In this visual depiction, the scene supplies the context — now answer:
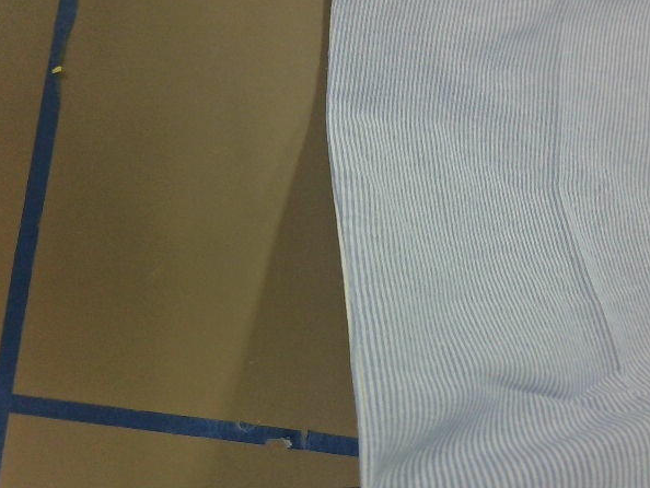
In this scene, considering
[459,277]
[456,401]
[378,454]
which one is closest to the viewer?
[378,454]

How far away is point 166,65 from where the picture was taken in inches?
10.50

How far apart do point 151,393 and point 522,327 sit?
0.621ft

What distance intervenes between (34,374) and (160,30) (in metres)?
0.188

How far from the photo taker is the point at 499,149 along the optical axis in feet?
0.896

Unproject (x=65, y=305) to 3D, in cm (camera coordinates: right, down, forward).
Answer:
(-13.1, 3.1, 25.8)

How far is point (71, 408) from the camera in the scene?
254 millimetres

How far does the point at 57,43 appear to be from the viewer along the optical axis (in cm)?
26.1

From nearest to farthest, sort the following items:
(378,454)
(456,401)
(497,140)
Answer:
(378,454)
(456,401)
(497,140)

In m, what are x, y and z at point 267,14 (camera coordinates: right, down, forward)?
(-0.030, -0.122, 0.271)

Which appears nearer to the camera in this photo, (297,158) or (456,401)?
(456,401)

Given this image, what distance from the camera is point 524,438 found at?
0.233 meters

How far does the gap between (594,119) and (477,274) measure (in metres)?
0.110

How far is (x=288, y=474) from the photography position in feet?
0.864

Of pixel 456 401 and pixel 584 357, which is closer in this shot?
pixel 456 401

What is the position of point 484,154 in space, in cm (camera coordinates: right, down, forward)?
(8.5, -4.8, 27.2)

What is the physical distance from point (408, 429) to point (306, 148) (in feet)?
0.485

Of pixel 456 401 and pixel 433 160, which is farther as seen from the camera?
pixel 433 160

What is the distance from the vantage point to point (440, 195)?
265 mm

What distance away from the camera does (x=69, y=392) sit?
25.7 centimetres

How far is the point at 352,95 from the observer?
0.878 feet

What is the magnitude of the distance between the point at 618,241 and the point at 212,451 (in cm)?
24.0

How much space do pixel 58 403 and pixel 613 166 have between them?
315mm
